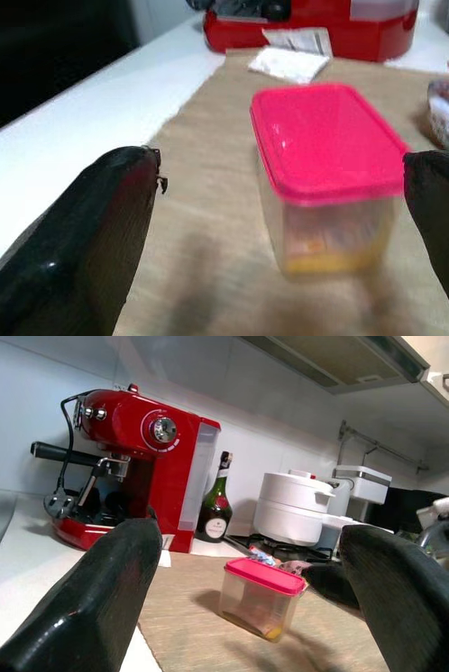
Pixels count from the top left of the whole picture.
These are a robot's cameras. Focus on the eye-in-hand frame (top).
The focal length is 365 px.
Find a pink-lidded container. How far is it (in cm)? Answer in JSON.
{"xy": [323, 168], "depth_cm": 14.9}
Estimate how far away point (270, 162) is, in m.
0.155
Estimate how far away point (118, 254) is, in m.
0.072
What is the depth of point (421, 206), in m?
0.092
